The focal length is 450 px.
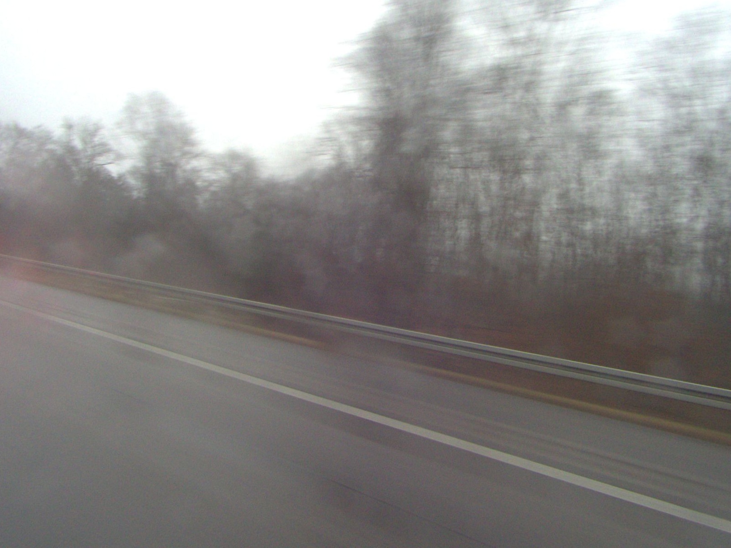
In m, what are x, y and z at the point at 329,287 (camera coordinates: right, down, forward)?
(-2.21, 0.79, 27.57)

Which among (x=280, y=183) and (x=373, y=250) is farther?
(x=373, y=250)

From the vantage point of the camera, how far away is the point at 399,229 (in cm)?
2665

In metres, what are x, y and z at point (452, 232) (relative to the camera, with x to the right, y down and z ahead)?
(4.19, -1.94, 22.10)

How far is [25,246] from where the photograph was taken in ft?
29.2

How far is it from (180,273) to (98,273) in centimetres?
1820

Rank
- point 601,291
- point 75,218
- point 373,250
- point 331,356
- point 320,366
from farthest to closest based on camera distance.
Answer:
point 75,218
point 373,250
point 601,291
point 331,356
point 320,366

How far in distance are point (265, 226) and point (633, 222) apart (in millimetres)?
22476

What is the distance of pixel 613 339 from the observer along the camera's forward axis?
1806cm

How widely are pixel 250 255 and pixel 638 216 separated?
23.6 meters

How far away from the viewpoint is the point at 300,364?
26.9 ft

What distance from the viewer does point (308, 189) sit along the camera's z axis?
2681 centimetres

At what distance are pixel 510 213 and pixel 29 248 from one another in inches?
796

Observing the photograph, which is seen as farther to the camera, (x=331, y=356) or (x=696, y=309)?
(x=696, y=309)

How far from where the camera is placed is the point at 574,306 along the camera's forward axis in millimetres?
19777

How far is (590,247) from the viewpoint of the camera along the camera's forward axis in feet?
94.8

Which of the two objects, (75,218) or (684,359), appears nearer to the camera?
(684,359)

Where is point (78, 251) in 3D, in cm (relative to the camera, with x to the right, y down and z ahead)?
(-2907, -220, 4489)

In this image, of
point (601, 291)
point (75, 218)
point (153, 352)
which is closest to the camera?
point (153, 352)

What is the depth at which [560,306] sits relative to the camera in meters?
20.2

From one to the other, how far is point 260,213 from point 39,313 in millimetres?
19682

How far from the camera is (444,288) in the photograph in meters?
22.3

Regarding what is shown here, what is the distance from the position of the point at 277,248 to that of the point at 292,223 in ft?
5.40
